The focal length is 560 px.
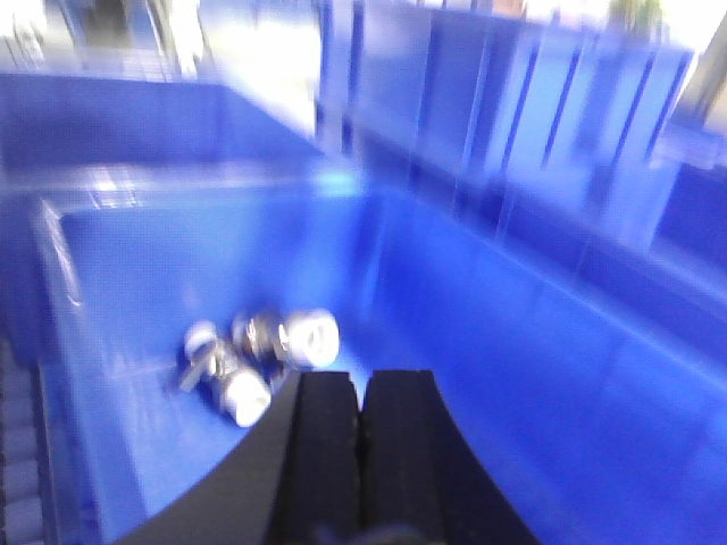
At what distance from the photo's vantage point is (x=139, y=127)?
2.886 feet

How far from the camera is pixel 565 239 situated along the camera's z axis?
568mm

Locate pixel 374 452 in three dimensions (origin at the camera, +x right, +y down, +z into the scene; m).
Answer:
(0.004, 0.032, 0.088)

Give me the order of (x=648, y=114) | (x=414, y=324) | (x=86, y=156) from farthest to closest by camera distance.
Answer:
(x=86, y=156) > (x=648, y=114) > (x=414, y=324)

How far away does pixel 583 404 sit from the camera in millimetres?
403

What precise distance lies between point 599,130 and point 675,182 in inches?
8.84

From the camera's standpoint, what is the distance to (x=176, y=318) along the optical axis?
0.47 metres

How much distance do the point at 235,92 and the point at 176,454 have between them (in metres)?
0.59

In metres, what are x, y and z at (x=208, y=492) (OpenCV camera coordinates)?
(-0.019, 0.033, 0.077)

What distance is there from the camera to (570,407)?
1.335ft

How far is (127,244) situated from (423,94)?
367 millimetres

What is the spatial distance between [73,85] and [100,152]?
0.337ft

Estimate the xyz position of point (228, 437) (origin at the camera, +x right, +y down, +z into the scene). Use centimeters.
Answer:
(-9.9, 15.6, 46.0)

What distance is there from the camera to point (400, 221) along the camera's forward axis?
55.7cm

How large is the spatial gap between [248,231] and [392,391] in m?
0.41

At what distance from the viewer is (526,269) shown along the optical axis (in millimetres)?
423

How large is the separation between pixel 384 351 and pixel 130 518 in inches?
14.52

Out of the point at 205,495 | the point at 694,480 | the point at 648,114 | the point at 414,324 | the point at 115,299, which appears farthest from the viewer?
the point at 648,114

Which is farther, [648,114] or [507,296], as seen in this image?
[648,114]

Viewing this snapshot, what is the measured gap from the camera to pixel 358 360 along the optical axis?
56.3 cm

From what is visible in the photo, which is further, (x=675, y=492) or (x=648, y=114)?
(x=648, y=114)

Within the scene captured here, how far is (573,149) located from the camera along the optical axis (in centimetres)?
68.9

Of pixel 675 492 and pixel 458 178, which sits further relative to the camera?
pixel 458 178
